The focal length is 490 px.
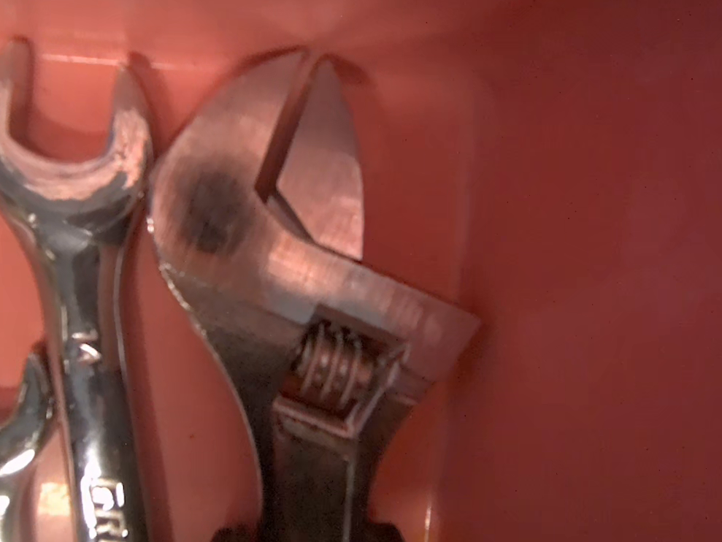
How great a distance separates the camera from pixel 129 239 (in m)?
0.074

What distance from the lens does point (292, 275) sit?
0.077 metres

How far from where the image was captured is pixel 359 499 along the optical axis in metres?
0.080

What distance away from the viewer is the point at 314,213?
78 millimetres

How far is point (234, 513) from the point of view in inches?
3.39

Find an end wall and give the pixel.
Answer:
(644, 248)

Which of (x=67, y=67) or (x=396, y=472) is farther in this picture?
(x=396, y=472)

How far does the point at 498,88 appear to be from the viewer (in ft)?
0.284

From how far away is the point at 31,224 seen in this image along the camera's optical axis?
0.066 metres

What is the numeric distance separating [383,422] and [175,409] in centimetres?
3.6

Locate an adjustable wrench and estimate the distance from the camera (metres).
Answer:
[266, 261], 0.076 metres

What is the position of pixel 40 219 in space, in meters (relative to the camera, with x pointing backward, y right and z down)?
(-0.066, -0.048, -0.007)

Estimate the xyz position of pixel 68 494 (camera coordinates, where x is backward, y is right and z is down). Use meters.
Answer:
(-0.077, -0.051, 0.036)

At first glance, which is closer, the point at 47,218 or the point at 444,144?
the point at 47,218

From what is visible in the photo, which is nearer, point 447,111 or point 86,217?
point 86,217

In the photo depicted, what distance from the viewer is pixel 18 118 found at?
0.068 metres

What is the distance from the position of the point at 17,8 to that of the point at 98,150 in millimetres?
20

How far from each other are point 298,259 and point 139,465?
43 mm

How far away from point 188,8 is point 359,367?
57 mm
